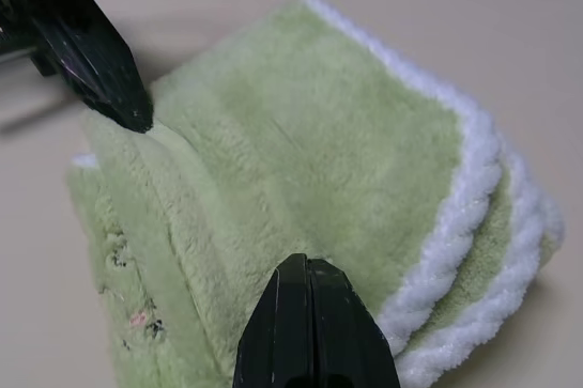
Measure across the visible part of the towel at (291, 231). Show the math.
Physical size: about 12.1 cm
Edge pixels: (110, 331), (493, 121)
Apparent size = sqrt((493 - 110)^2 + (331 - 121)^2) = 437 px
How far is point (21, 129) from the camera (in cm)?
22.5
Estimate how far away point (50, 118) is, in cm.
23.1
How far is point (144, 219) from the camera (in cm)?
13.0
